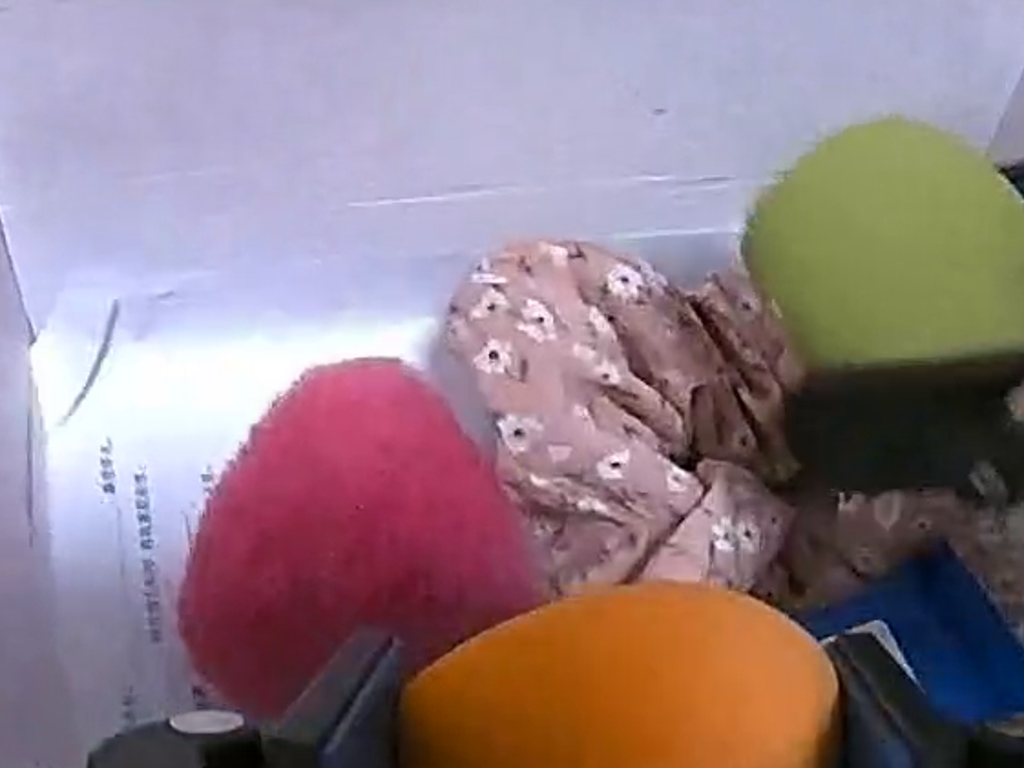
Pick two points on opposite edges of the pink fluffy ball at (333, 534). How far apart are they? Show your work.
Actual size ≈ 5.8 cm
Edges: (177, 617), (486, 455)
Size in pixels = √((486 − 177)² + (617 − 455)²) = 349 px
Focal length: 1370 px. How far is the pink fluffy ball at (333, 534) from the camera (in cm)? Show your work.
Distance = focal length × actual size ÷ size in pixels = 1370 × 5.8 ÷ 349 = 22.8 cm
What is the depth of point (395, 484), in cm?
21.8
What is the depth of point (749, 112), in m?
0.251
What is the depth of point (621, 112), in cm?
24.4
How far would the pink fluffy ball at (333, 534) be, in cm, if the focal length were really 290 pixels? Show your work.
Distance = focal length × actual size ÷ size in pixels = 290 × 5.8 ÷ 349 = 4.8 cm
